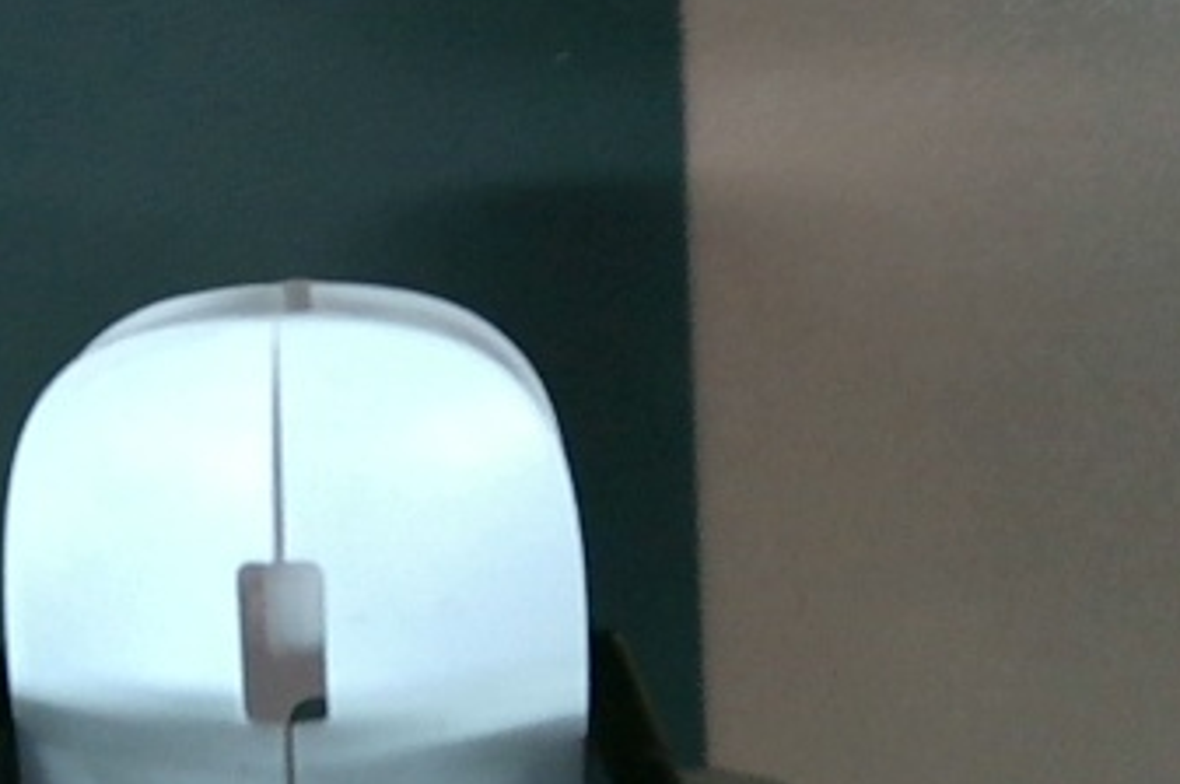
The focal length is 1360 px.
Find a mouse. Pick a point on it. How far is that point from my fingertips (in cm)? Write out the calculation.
Where the fingertips would meet: pixel (314, 738), depth: about 16.4 cm
Mouse: pixel (299, 614), depth: about 12.5 cm
Forward = object depth - fingertip depth = 12.5 - 16.4 = -3.9 cm
Right of the fingertips: about 0.1 cm
Down from the fingertips: about -2.6 cm
Straight-line distance = sqrt(forward^2 + right^2 + down^2) = sqrt((-3.9)^2 + 0.1^2 + (-2.6)^2) = 4.7 cm
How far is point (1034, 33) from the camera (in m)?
0.20
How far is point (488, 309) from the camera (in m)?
0.21
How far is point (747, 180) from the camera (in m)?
0.21
